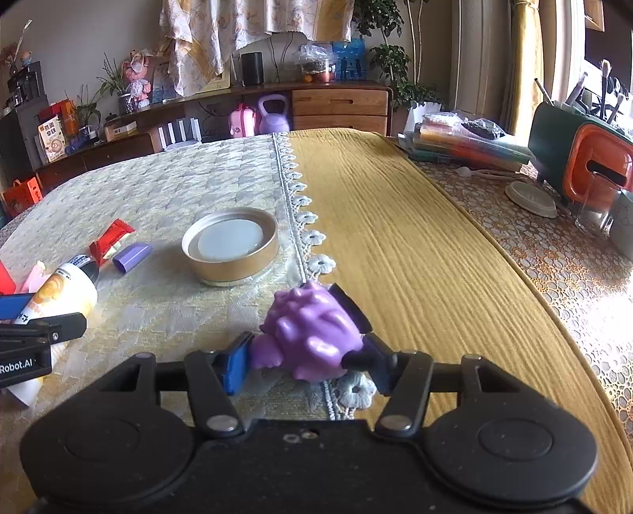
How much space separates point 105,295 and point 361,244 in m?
0.220

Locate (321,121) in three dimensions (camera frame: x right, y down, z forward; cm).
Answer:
(5.4, -76.0, 138.5)

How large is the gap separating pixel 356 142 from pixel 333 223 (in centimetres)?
25.5

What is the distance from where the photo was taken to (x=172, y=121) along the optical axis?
1.470 m

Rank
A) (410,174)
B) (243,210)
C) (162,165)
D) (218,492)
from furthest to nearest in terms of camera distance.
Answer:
(162,165)
(410,174)
(243,210)
(218,492)

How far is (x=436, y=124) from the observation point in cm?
40.6

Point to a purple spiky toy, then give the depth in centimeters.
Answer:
[311,335], 11.5 centimeters

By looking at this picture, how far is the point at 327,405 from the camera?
0.137 meters

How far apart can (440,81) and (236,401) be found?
182.2 centimetres

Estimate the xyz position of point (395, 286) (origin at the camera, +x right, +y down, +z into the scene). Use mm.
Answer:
(59, 12, 202)

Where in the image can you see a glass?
(593, 213)

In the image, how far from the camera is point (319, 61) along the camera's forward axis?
1.256 meters

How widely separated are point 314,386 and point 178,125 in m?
1.826

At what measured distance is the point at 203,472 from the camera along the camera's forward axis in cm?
4.1

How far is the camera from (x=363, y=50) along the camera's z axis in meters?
1.344

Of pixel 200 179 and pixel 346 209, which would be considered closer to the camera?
pixel 346 209

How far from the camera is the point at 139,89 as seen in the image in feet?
4.464

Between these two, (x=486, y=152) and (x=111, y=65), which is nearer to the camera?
(x=486, y=152)

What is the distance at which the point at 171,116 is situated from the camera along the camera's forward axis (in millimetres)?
1446
